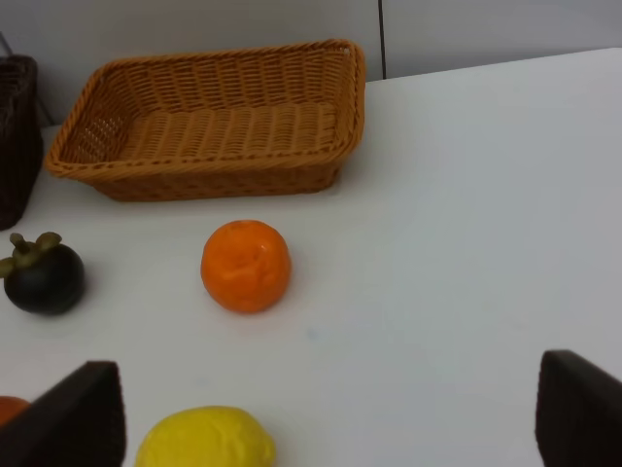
how far between the surface at (x=388, y=328) and the surface at (x=425, y=232)
Give it in metres. -> Roughly 0.104 m.
Is the surface at (x=72, y=431) or is the surface at (x=388, y=328) the farther one from the camera? -> The surface at (x=388, y=328).
Which is nearest the camera out of the surface at (x=320, y=356) and the surface at (x=425, y=232)? -> The surface at (x=320, y=356).
